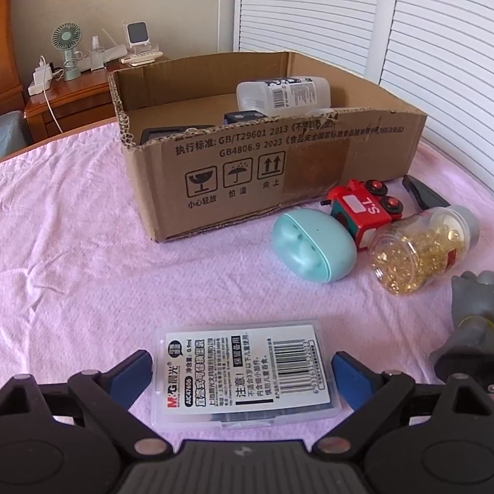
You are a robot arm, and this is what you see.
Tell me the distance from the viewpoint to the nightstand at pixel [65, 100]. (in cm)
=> Depth: 62.7 centimeters.
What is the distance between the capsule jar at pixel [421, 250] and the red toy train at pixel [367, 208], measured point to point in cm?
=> The distance is about 5.1 centimeters.
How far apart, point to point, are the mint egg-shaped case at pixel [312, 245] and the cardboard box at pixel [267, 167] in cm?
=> It's about 6.0 centimeters.
